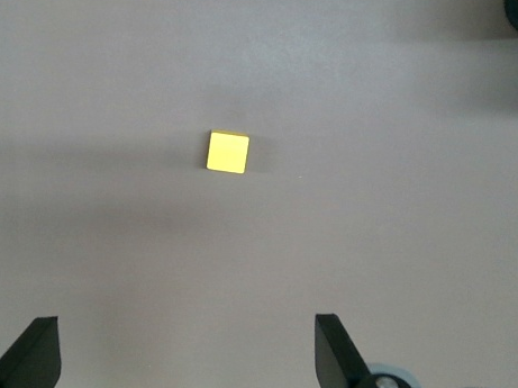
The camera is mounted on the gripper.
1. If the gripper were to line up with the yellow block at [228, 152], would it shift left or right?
right
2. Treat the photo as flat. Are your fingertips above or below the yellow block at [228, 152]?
below
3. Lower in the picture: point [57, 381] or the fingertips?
point [57, 381]
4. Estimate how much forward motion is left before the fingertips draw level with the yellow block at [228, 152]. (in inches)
16.3
